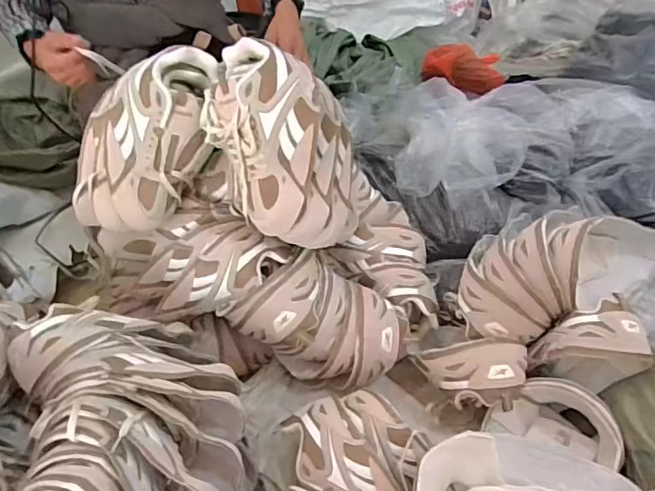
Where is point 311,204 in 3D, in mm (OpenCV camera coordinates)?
(-22, -57, 714)

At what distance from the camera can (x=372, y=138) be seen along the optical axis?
1253mm

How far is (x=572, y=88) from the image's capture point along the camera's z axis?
1.19 metres

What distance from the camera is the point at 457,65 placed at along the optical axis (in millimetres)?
1254

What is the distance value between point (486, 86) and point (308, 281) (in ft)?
2.62

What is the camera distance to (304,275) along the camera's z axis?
2.574 ft

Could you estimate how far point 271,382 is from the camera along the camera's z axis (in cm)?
86.4

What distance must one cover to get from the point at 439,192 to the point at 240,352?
1.649 ft

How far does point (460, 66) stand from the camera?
1254 millimetres

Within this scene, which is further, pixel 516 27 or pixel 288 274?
pixel 516 27

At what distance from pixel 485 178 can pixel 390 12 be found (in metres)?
0.95

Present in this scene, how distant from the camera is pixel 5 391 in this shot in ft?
2.23

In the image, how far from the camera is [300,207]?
2.304ft

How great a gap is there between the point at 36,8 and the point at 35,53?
19.3cm

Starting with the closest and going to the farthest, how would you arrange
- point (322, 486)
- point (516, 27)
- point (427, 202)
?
1. point (322, 486)
2. point (427, 202)
3. point (516, 27)

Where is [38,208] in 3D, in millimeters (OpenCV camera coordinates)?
(-717, -91, 1279)

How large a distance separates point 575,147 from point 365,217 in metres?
0.54

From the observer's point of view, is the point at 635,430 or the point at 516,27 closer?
the point at 635,430

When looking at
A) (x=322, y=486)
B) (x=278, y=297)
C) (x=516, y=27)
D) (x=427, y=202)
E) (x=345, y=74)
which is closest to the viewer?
(x=322, y=486)

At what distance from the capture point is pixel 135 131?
0.68 metres

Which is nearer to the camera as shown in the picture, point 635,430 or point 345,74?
point 635,430

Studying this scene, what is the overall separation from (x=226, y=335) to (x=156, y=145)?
0.34 meters

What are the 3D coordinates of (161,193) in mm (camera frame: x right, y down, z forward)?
(-231, -72, 720)
